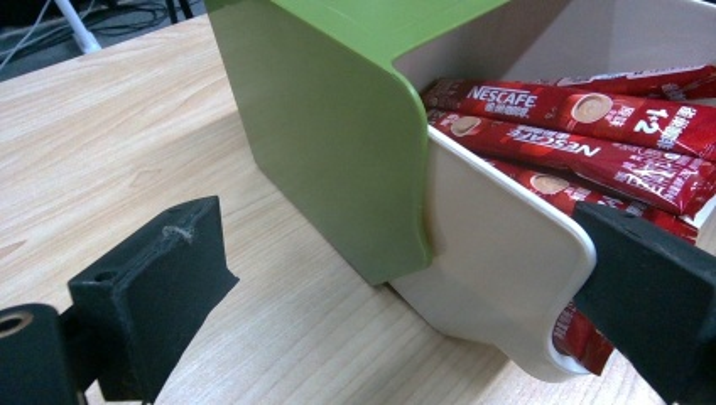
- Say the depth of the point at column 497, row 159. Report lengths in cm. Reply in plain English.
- In this image, the depth of the point at column 497, row 159 is roughly 15.8 centimeters.
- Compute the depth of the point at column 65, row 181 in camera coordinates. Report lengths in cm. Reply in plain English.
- Seen from the camera, the point at column 65, row 181 lies at a depth of 24.1 centimeters.
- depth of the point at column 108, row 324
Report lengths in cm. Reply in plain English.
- Relative to the camera, the point at column 108, row 324 sits at a depth of 6.0 centimeters.
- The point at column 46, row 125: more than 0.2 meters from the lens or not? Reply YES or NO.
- YES
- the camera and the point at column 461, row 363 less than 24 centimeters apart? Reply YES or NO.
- YES
